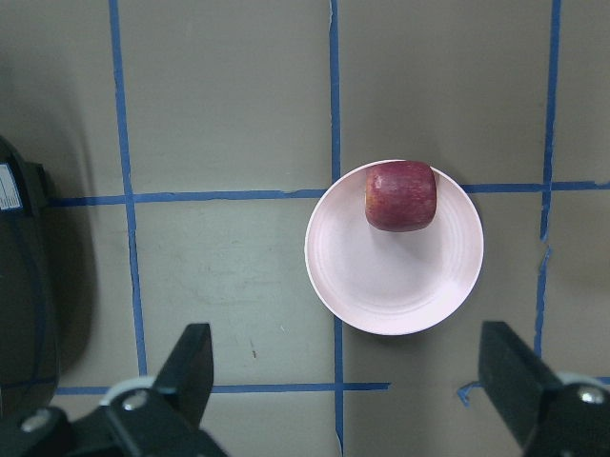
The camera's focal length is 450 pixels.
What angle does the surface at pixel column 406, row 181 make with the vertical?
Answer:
Roughly 59°
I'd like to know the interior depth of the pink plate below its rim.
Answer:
Roughly 2.3 cm
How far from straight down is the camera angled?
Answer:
Roughly 9°
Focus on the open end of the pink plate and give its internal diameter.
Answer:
Roughly 18.3 cm
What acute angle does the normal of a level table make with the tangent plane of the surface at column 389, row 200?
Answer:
Roughly 68°
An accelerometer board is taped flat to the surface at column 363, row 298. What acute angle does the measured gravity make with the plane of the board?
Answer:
Roughly 74°
